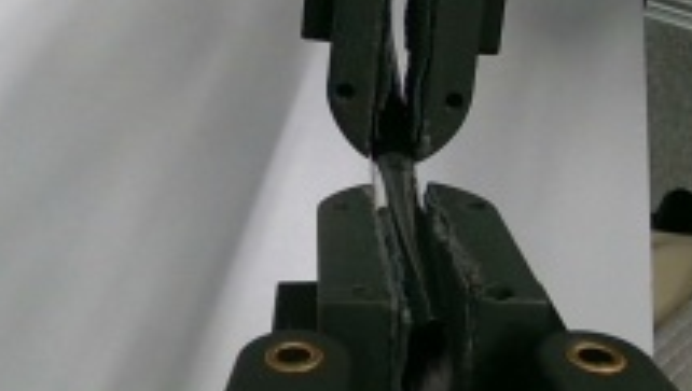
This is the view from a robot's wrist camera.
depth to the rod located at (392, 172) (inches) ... 4
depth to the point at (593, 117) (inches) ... 11
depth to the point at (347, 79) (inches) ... 4
